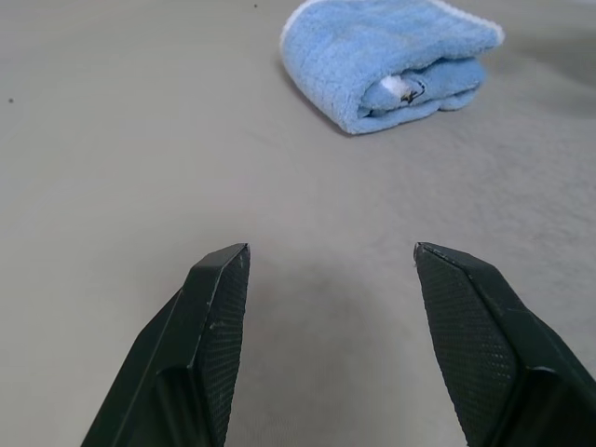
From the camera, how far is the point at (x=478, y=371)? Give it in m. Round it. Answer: I'd say 0.07 m.
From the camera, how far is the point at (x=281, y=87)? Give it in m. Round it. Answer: I'd say 0.27 m.
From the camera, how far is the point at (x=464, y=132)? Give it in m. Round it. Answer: I'd say 0.24 m.
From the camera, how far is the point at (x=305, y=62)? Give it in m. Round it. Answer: I'd say 0.25 m.
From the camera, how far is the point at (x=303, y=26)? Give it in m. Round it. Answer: I'd say 0.26 m.
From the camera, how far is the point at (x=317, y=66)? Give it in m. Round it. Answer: I'd say 0.24 m.
